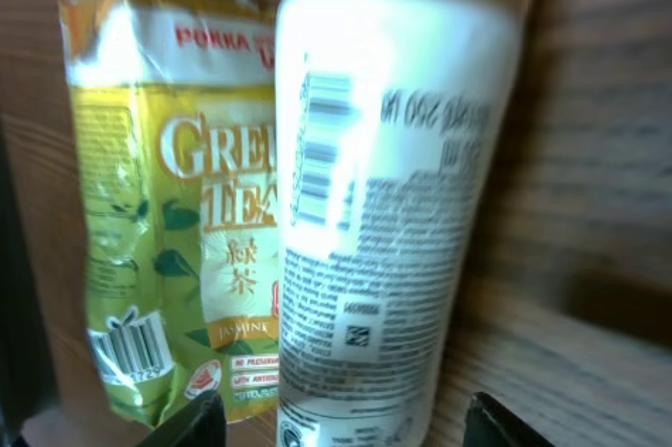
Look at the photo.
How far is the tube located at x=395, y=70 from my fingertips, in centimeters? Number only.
7
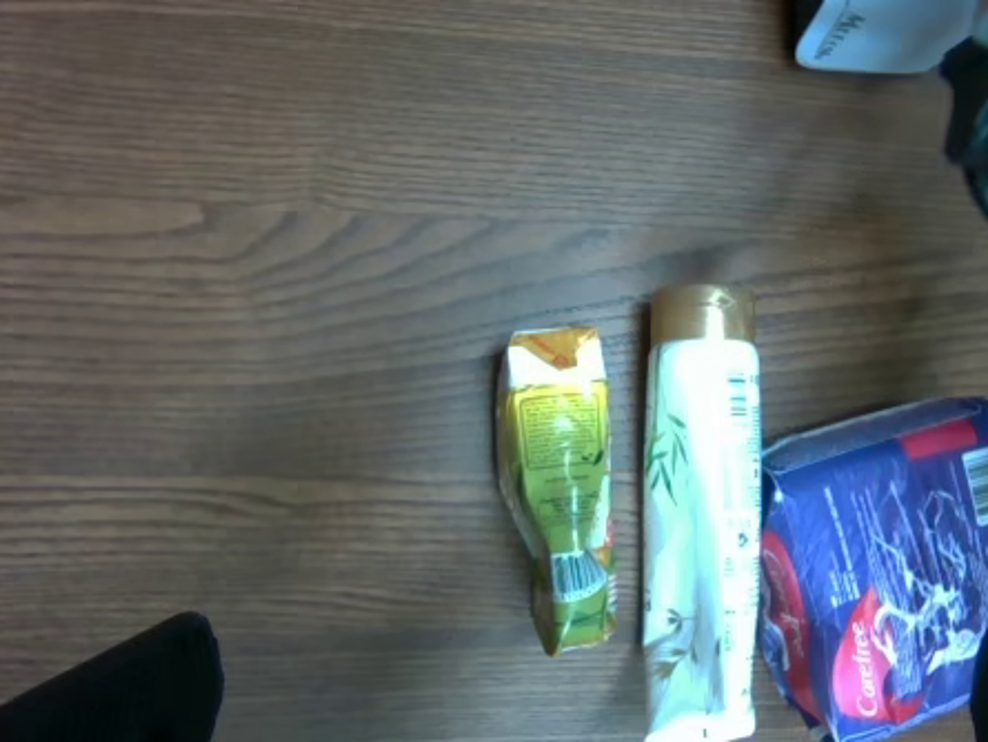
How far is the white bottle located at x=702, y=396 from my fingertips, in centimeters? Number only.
22
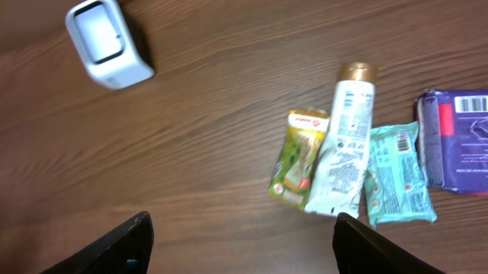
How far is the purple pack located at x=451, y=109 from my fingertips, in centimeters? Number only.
31
